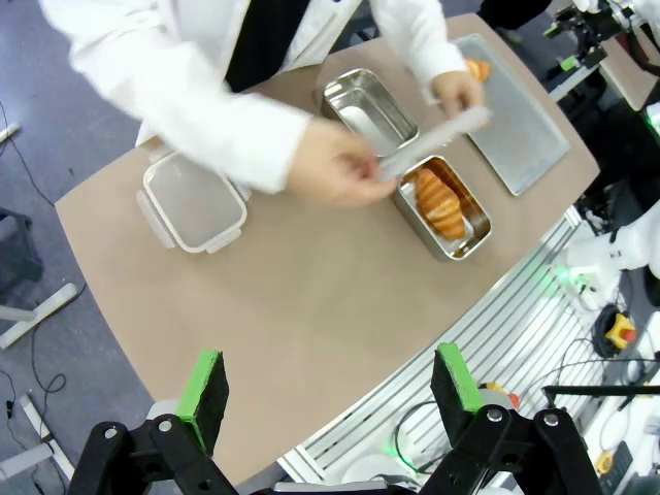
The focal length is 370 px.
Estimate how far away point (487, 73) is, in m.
0.793
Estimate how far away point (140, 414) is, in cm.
126.9
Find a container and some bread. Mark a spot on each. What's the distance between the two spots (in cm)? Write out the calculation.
Container: pixel (443, 248), depth ≈ 63.0 cm
Bread: pixel (438, 203), depth ≈ 66.1 cm
Difference in the image plane ≈ 8.2 cm
Depth difference = 66.1 - 63.0 = 3.1 cm
Total distance = sqrt(difference in the image plane^2 + depth difference^2) = sqrt(8.2^2 + 3.1^2) = 8.8 cm
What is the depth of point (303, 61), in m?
0.703
